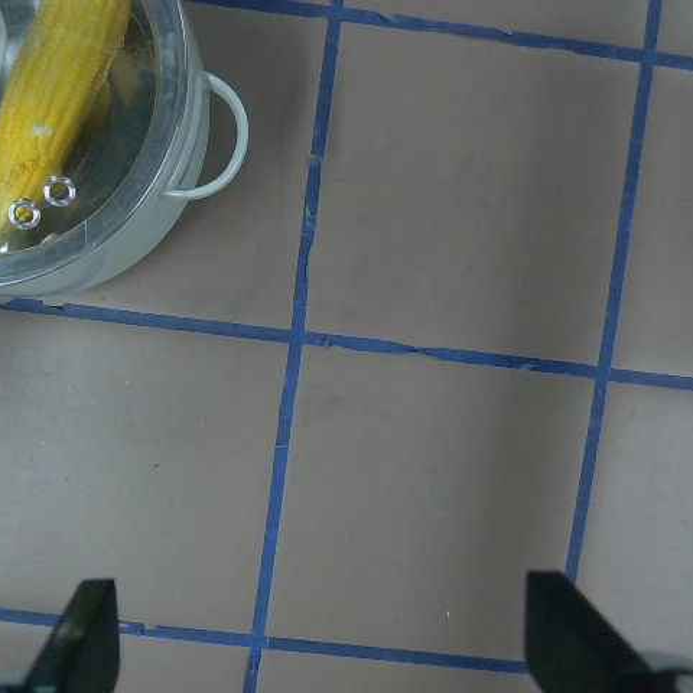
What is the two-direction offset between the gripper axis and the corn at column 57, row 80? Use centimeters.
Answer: 13.5 centimeters left, 18.6 centimeters up.
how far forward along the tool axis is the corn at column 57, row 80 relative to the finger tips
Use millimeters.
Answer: Around 253 millimeters.
